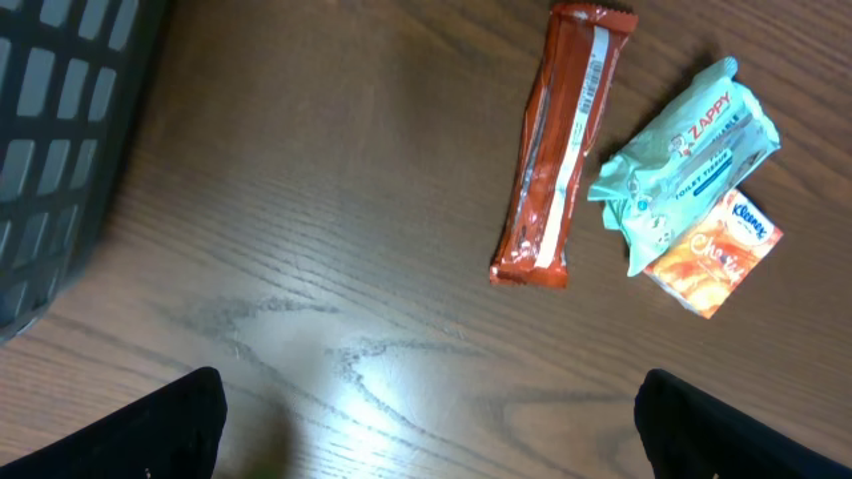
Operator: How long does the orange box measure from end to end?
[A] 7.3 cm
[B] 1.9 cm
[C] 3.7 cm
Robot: A
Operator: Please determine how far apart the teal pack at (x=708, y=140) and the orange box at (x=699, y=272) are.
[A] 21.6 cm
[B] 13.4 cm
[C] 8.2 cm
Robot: C
